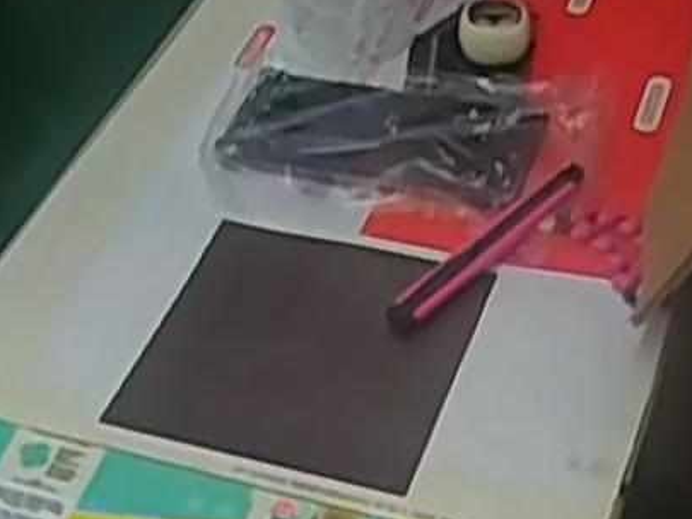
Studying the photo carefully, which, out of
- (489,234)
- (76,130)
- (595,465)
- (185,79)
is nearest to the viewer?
(595,465)

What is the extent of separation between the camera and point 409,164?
68.1 cm

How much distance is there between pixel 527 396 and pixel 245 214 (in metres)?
0.185

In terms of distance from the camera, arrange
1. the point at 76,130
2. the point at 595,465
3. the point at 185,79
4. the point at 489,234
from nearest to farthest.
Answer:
the point at 595,465, the point at 489,234, the point at 185,79, the point at 76,130

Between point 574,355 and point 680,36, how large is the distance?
27.7 cm

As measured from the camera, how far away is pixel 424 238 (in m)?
0.673

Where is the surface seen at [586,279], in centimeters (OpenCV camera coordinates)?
(11.4, 0.9, 63.6)

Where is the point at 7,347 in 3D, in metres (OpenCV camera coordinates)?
(-0.162, 0.042, 0.641)

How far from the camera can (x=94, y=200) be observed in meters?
0.681

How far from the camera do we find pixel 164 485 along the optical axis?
0.575m

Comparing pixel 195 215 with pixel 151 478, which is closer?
pixel 151 478

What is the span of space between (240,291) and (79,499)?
14.3cm

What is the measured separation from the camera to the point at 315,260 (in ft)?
2.219

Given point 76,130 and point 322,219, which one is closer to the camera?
point 322,219

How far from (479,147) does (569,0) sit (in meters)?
0.176

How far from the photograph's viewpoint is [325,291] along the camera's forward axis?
67.2 cm

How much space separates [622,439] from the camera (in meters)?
0.564

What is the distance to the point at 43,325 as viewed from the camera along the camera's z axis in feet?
2.134

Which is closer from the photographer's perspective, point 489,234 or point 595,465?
point 595,465

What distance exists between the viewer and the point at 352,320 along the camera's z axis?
654 millimetres

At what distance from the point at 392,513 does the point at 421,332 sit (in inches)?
4.32

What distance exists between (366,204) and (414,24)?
16.9 cm

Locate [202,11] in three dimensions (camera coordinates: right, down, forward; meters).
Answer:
(-0.081, -0.139, 0.760)
